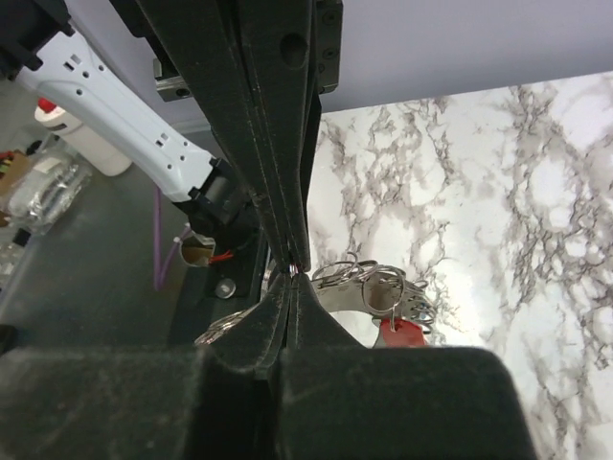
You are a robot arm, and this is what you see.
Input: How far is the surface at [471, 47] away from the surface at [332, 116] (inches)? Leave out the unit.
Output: 9.6
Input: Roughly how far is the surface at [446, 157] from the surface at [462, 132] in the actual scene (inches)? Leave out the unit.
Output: 2.1
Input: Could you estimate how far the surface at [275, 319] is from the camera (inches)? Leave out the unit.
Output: 3.8
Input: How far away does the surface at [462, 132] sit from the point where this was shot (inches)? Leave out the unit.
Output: 22.5
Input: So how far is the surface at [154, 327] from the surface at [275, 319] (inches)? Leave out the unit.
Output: 20.1
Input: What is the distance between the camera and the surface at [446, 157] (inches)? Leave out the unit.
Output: 21.9
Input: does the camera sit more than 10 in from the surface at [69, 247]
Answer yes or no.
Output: yes
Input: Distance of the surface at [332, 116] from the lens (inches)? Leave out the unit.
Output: 26.4
